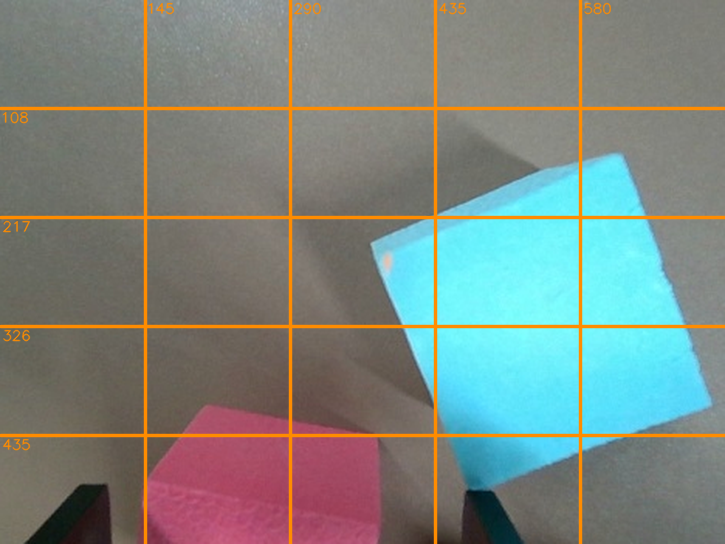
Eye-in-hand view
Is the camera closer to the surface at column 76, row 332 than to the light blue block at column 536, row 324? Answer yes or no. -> No
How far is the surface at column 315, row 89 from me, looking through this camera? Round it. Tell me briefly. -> Depth: 19 centimeters.
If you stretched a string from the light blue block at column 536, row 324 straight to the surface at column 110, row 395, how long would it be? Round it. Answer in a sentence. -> I get 14 centimeters.
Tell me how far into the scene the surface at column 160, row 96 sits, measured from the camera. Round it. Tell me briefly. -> Roughly 19 centimeters.
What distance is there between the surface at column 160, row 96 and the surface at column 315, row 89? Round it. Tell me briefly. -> About 5 centimeters apart.
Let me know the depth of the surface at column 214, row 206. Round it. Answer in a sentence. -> That's 19 centimeters.
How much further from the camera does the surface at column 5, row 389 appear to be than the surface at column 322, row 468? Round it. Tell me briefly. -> Approximately 4 centimeters.
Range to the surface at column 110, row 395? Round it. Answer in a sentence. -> It's 20 centimeters away.
